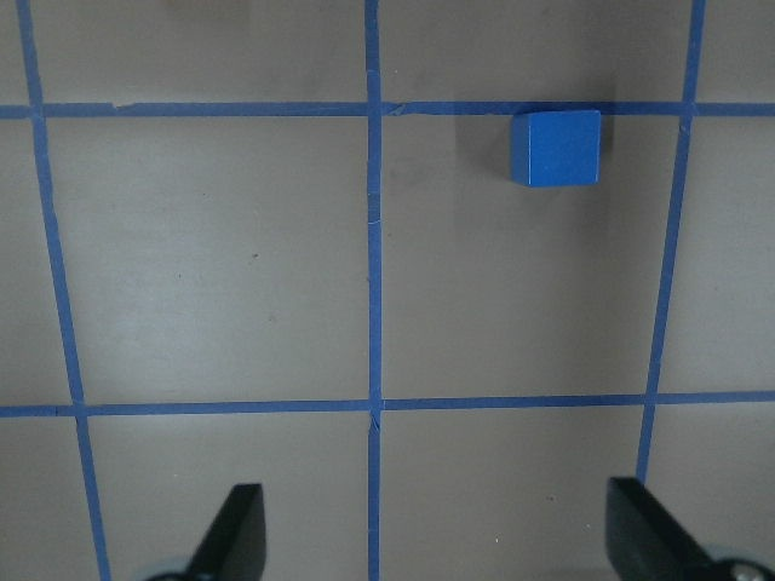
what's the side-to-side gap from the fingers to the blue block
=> right: 0.10 m
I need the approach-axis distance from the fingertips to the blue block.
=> 0.24 m
